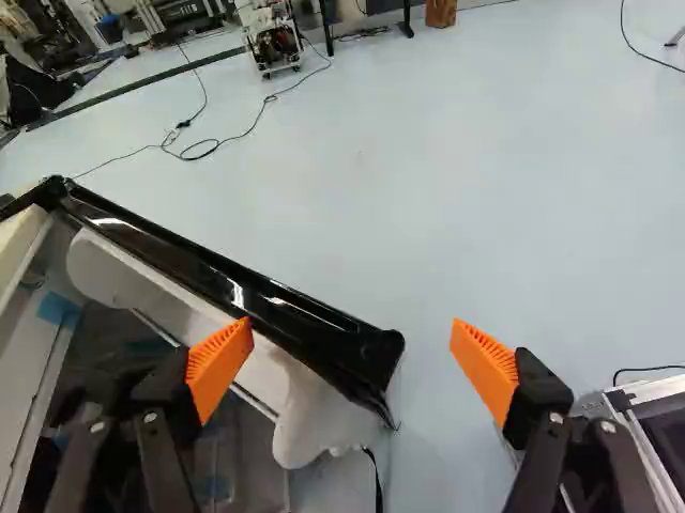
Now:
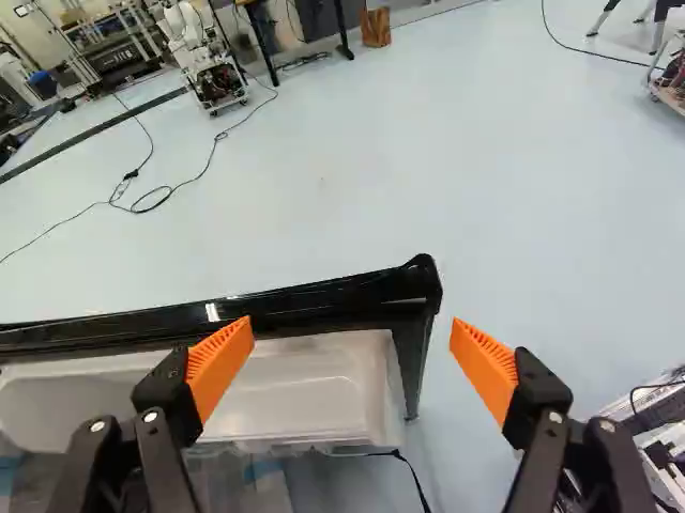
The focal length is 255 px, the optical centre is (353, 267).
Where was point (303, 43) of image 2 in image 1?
[364, 15]
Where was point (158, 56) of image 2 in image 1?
[222, 13]
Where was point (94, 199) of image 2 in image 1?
[148, 142]
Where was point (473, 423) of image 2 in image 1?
[461, 392]
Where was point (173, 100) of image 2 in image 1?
[231, 58]
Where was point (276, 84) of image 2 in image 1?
[331, 54]
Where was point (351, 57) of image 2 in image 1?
[411, 34]
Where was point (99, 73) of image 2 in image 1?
[164, 23]
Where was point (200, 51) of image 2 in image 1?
[264, 12]
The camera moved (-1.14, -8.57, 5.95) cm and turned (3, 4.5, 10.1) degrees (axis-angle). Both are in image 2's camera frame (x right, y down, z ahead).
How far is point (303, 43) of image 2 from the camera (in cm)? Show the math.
Match in image 1: (364, 15)
Lens distortion: small
With the camera's turn undone = (364, 15) rotated by (-3, -4.5, -10.1) degrees = (303, 42)
Parallax in y = 42 - 43 = -1 px, too small to triangulate
Depth ≈ 294.5 cm
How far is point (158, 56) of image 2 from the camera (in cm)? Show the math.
Match in image 1: (222, 13)
Lens distortion: too large to triangulate
Depth ≈ 412.0 cm
